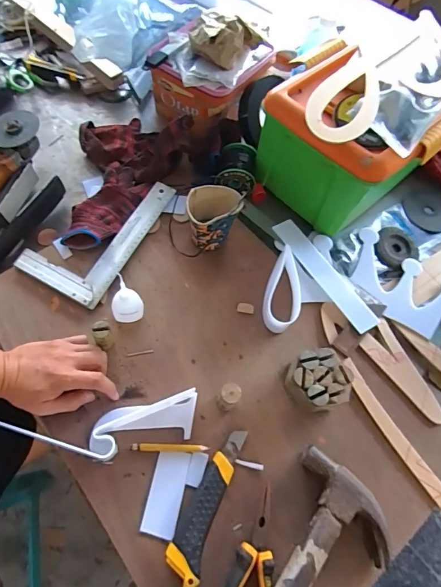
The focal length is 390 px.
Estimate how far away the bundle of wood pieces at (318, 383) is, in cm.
51.7
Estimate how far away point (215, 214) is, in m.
0.580
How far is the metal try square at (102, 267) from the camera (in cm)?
64.8
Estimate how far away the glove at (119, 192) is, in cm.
69.0
